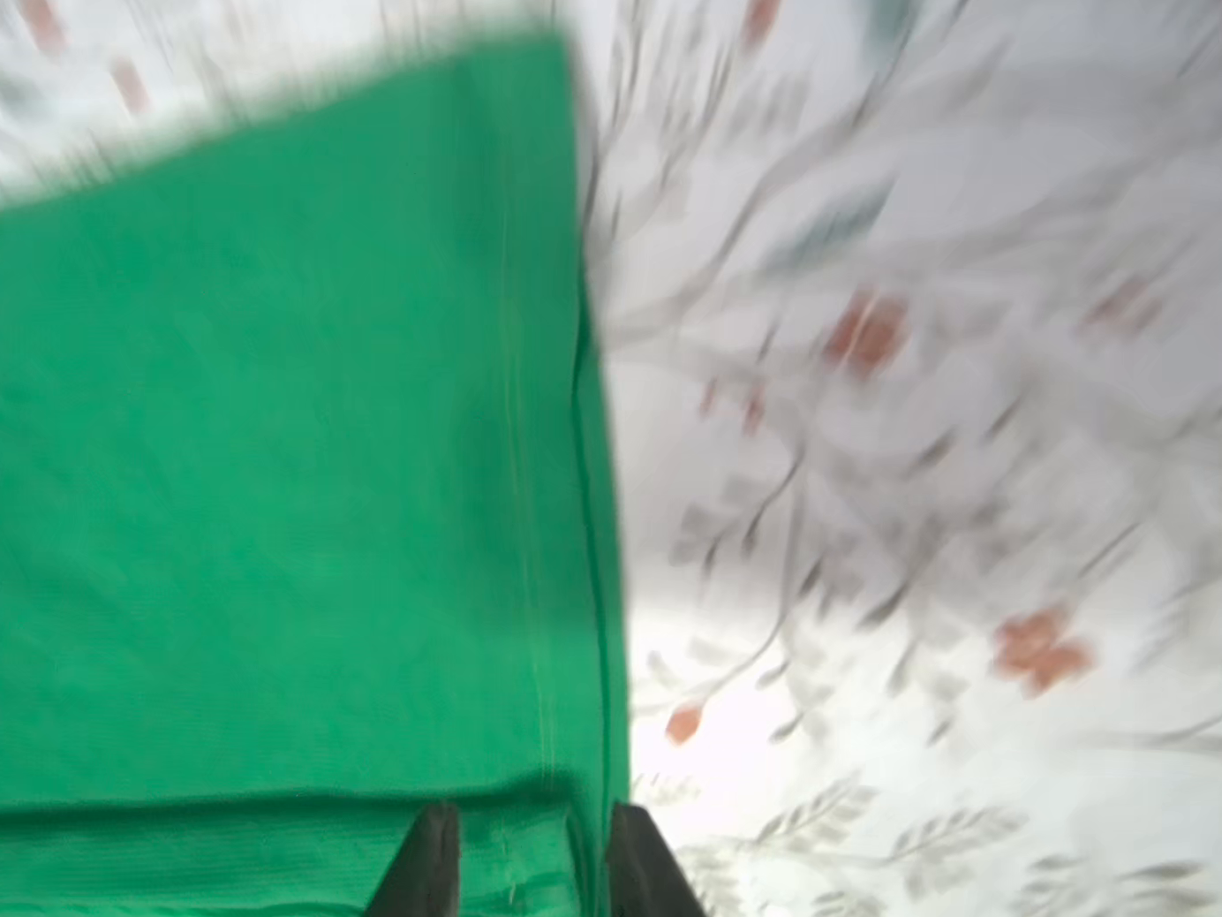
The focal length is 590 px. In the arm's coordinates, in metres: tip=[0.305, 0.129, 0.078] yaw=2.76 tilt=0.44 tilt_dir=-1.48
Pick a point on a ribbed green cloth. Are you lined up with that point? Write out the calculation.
Ribbed green cloth: pixel (154, 525)
Where the gripper would land: (576, 695)
Offset right in the picture ≈ -0.114 m
Offset up in the picture ≈ 0.039 m
Picture right, in the arm's axes = (cos(yaw), sin(yaw)) = (cos(2.76), sin(2.76)) = (-0.928, 0.372)
Picture up, in the arm's axes = (-sin(yaw), cos(yaw)) = (-0.372, -0.928)
Move = offset right · picture right + offset up · picture up = -0.114 · (-0.928, 0.372) + 0.039 · (-0.372, -0.928) = (0.091, -0.079) m
New position = tip + move = (0.305, 0.129) + (0.091, -0.079) = (0.396, 0.050) m
Distance to move = √(0.091² + (-0.079)²) = 0.121 m
Lined up (within 0.02 m)? 0.121 ≥ 0.02, so no
